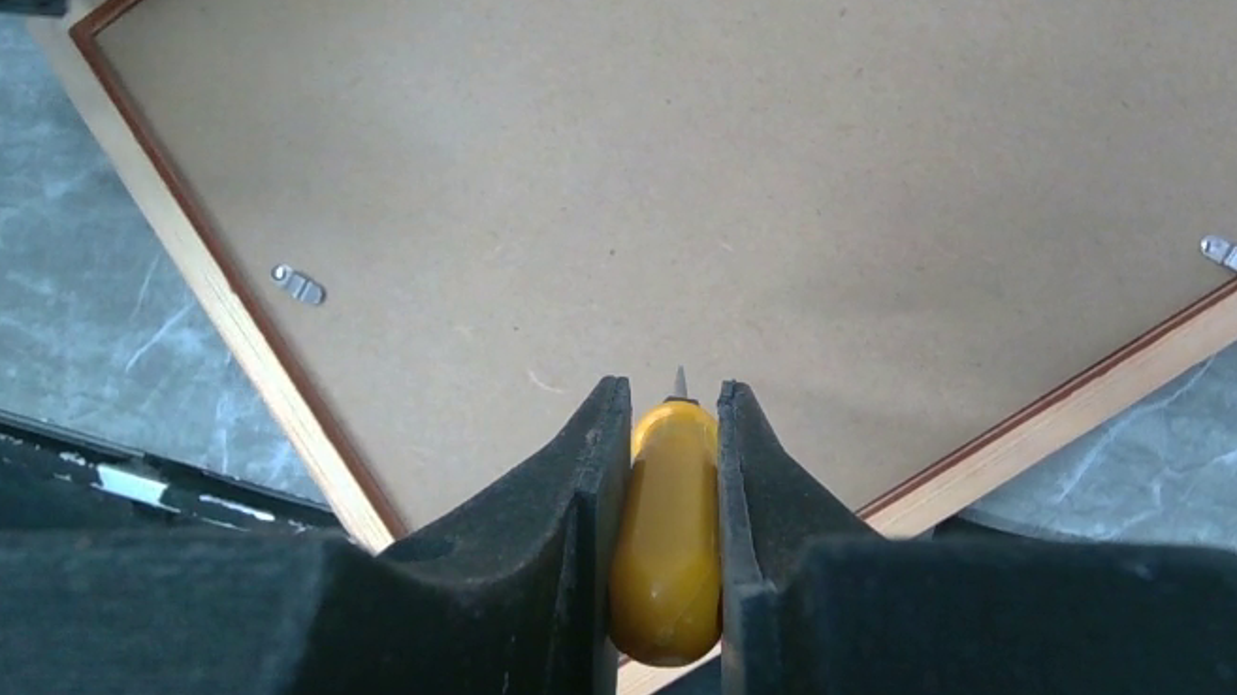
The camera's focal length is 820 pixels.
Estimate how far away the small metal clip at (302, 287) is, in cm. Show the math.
Physical size ≈ 2.3 cm
Edge pixels: (274, 267), (323, 302)
Size in pixels = √((323 - 274)² + (302 - 267)²) = 60 px
Depth = focal length × physical size / size in pixels = 820 × 2.3 / 60 = 31.4 cm
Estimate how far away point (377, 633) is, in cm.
3.2
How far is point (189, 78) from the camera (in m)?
0.31
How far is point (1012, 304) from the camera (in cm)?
28.8
